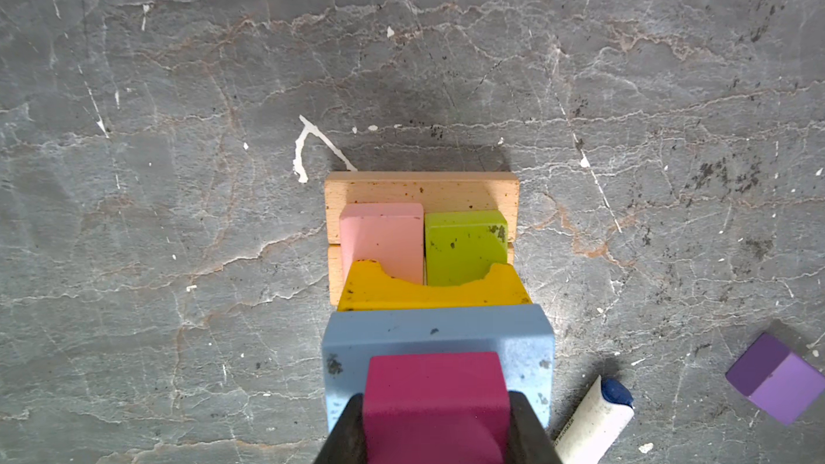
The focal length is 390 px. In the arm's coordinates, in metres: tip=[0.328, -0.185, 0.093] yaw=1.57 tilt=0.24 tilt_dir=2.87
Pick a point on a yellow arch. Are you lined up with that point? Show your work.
Yellow arch: pixel (425, 291)
Where the gripper would land: (435, 423)
Error right in the picture ≈ -0.001 m
Error up in the picture ≈ 0.017 m
Picture right, in the arm's axes = (cos(yaw), sin(yaw)) = (cos(1.57), sin(1.57)) = (0.001, 1.000)
Picture up, in the arm's axes = (-sin(yaw), cos(yaw)) = (-1.000, 0.001)
Move = error right × picture right + error up × picture up = -0.001 × (0.001, 1.000) + 0.017 × (-1.000, 0.001) = (-0.017, -0.001) m
Target = tip + move = (0.328, -0.185) + (-0.017, -0.001) = (0.311, -0.186) m
Length of the move = √((-0.017)² + (-0.001)²) = 0.017 m
Lined up (within 0.02 m)? 0.017 < 0.02, so yes
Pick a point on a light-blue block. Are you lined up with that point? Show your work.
Light-blue block: pixel (437, 336)
Where the gripper would land: (435, 423)
Error right in the picture ≈ 0.001 m
Error up in the picture ≈ 0.016 m
Picture right, in the arm's axes = (cos(yaw), sin(yaw)) = (cos(1.57), sin(1.57)) = (0.001, 1.000)
Picture up, in the arm's axes = (-sin(yaw), cos(yaw)) = (-1.000, 0.001)
Move = error right × picture right + error up × picture up = 0.001 × (0.001, 1.000) + 0.016 × (-1.000, 0.001) = (-0.016, 0.001) m
Target = tip + move = (0.328, -0.185) + (-0.016, 0.001) = (0.312, -0.184) m
Length of the move = √((-0.016)² + 0.001²) = 0.016 m
Lined up (within 0.02 m)? 0.016 < 0.02, so yes
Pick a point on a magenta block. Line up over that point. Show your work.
Magenta block: pixel (434, 447)
Where the gripper would land: (435, 423)
Error right in the picture ≈ -0.001 m
Error up in the picture ≈ 0.006 m (as if seen from straight overhead; perspective puts the point's pixel below the landing spot)
Picture right, in the arm's axes = (cos(yaw), sin(yaw)) = (cos(1.57), sin(1.57)) = (0.001, 1.000)
Picture up, in the arm's axes = (-sin(yaw), cos(yaw)) = (-1.000, 0.001)
Move = error right × picture right + error up × picture up = -0.001 × (0.001, 1.000) + 0.006 × (-1.000, 0.001) = (-0.006, -0.001) m
Target = tip + move = (0.328, -0.185) + (-0.006, -0.001) = (0.322, -0.186) m
Length of the move = √((-0.006)² + (-0.001)²) = 0.006 m
Already lined up (within 0.02 m)? 0.006 < 0.02, so yes
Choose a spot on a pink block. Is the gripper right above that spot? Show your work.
Pink block: pixel (383, 236)
Where the gripper would land: (435, 423)
Error right in the picture ≈ -0.014 m
Error up in the picture ≈ 0.027 m
Picture right, in the arm's axes = (cos(yaw), sin(yaw)) = (cos(1.57), sin(1.57)) = (0.001, 1.000)
Picture up, in the arm's axes = (-sin(yaw), cos(yaw)) = (-1.000, 0.001)
Move = error right × picture right + error up × picture up = -0.014 × (0.001, 1.000) + 0.027 × (-1.000, 0.001) = (-0.027, -0.014) m
Target = tip + move = (0.328, -0.185) + (-0.027, -0.014) = (0.301, -0.199) m
Length of the move = √((-0.027)² + (-0.014)²) = 0.030 m
Lined up (within 0.02 m)? 0.030 ≥ 0.02, so no
